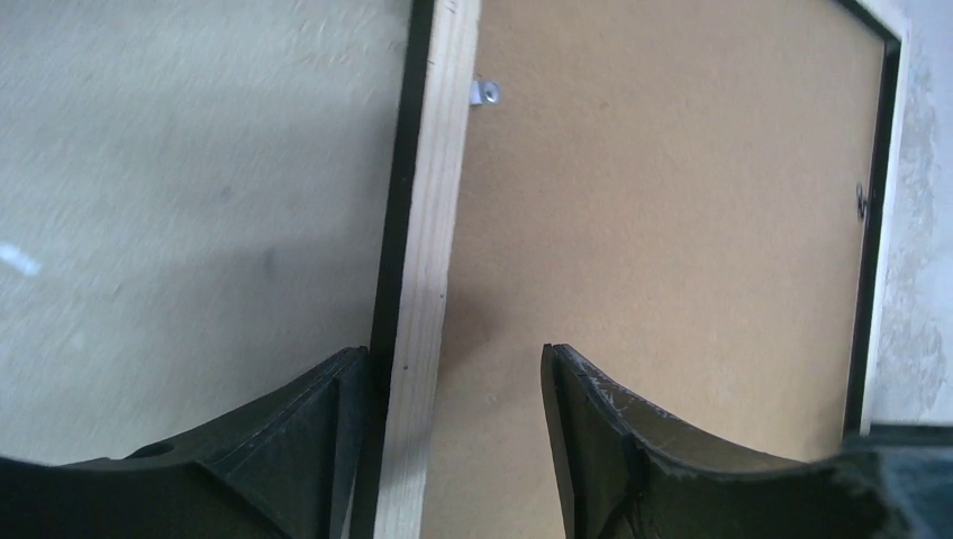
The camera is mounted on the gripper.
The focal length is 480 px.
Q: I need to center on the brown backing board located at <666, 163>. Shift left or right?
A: right
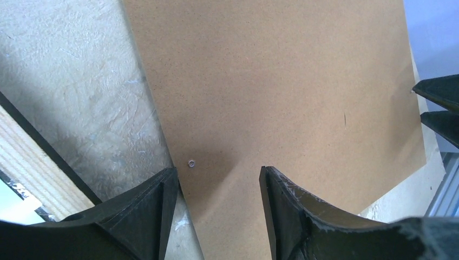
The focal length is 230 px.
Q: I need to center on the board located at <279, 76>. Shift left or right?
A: right
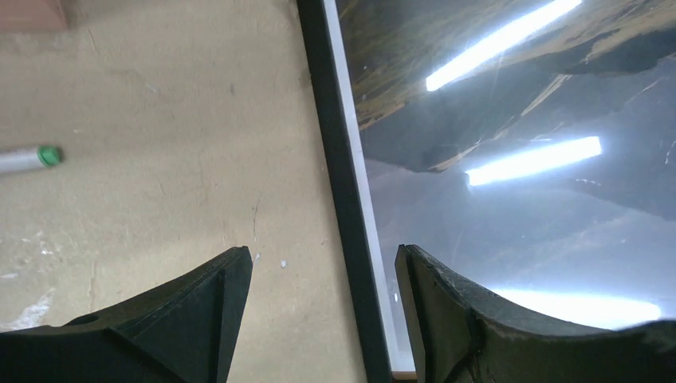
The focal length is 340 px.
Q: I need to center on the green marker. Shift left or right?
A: left
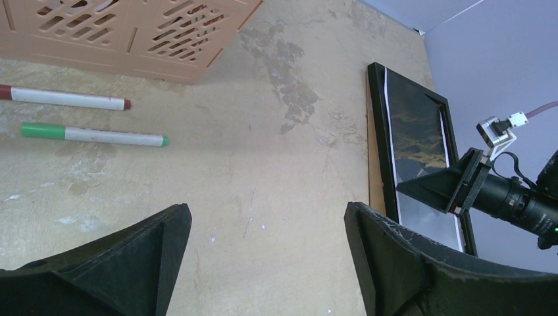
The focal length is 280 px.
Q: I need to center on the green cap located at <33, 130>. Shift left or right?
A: left
